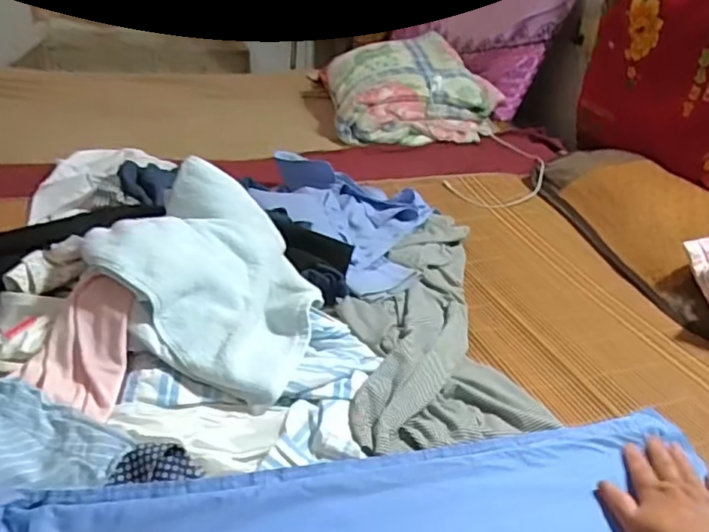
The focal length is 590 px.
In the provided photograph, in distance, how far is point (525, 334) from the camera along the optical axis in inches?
32.37

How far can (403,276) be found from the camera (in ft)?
3.042

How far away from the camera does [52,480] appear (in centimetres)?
51.8

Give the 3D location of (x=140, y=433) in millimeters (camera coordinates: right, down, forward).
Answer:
(-195, 154, 561)

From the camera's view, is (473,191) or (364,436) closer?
(364,436)

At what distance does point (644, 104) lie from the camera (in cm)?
129.8

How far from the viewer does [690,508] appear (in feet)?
1.678

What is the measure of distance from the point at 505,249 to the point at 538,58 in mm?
858

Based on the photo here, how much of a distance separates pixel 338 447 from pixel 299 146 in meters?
1.034

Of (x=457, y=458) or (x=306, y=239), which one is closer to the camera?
(x=457, y=458)

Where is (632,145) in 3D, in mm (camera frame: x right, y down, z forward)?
(645, -280, 1337)

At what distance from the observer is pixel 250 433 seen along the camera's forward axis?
1.966 feet

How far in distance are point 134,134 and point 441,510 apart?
1.296 meters

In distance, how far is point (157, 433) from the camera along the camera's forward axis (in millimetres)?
573

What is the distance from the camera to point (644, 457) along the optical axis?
0.599 metres

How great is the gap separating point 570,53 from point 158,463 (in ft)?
5.179

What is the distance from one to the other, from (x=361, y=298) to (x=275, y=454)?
331mm

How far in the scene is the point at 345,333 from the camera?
76.7 cm

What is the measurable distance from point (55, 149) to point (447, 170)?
91.1 centimetres

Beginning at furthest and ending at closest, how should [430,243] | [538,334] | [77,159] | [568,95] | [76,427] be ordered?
[568,95] > [77,159] > [430,243] > [538,334] > [76,427]

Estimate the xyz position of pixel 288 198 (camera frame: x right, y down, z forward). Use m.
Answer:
(-0.118, -0.120, 1.076)

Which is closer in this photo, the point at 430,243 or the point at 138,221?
the point at 138,221

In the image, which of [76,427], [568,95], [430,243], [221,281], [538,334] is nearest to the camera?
[76,427]
